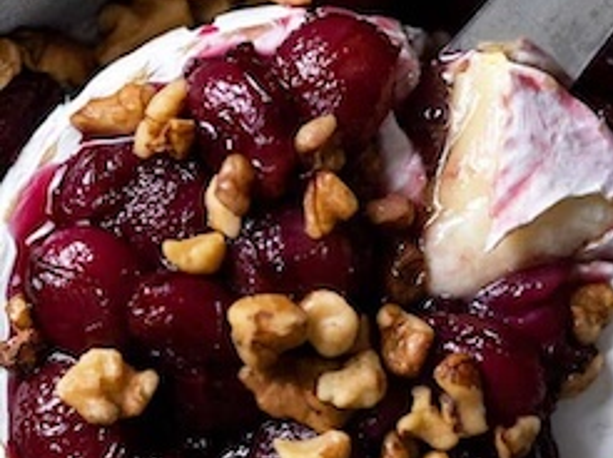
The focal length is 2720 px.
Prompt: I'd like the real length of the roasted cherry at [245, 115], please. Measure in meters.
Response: 0.023 metres

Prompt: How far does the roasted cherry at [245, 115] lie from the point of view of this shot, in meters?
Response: 0.425 metres

